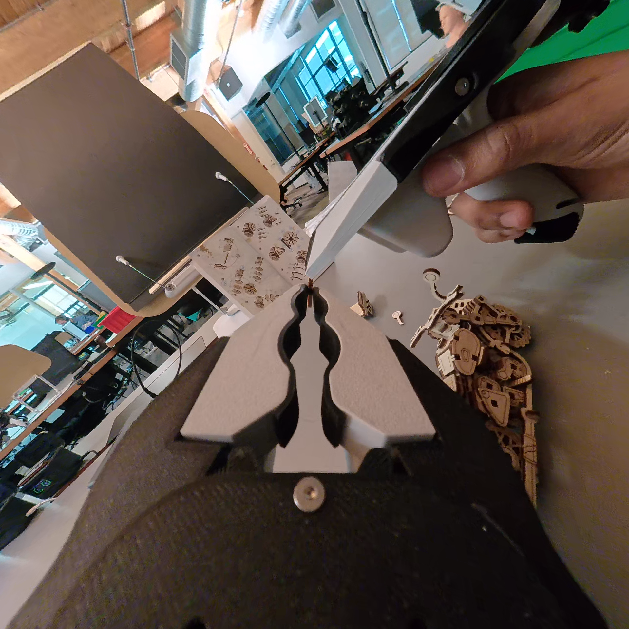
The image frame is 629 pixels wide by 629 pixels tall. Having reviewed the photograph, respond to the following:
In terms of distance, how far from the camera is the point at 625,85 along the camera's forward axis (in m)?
0.100

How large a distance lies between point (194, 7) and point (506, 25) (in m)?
4.983

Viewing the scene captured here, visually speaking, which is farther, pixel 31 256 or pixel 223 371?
pixel 31 256

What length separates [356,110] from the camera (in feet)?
7.262

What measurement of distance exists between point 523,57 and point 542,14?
0.982ft

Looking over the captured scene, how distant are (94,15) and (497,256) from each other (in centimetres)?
510.6

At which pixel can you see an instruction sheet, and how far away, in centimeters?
(262, 258), 43.9 centimeters

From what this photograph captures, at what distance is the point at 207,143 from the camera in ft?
1.520

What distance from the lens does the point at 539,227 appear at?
0.532 ft

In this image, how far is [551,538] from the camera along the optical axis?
113mm

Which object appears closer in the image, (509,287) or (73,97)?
(509,287)

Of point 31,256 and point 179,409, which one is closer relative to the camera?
point 179,409

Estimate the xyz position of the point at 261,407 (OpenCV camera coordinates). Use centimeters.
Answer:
(-1.4, 2.5, 7.1)

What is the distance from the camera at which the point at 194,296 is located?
7.323ft

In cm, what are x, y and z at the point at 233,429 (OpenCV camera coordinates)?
(-2.0, 2.8, 6.5)

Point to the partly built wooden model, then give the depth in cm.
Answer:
[476, 367], 15.1 cm

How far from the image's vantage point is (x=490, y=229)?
155 mm

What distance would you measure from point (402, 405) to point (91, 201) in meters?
0.561

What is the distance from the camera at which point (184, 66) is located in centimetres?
398.3
